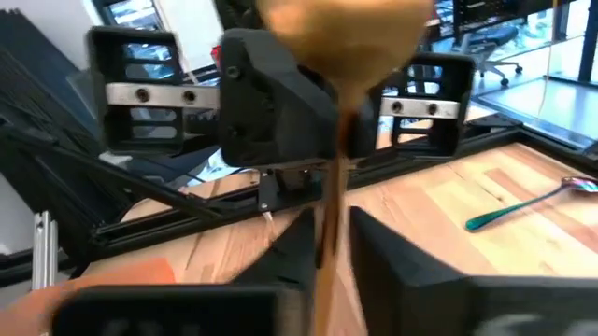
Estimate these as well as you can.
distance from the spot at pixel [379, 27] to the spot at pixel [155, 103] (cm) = 10.9
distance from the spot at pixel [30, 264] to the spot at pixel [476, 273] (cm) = 66.5
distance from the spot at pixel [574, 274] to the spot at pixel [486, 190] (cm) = 14.6
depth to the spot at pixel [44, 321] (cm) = 34.1
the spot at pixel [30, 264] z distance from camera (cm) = 50.5
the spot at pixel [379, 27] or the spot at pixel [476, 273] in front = spot at pixel [379, 27]
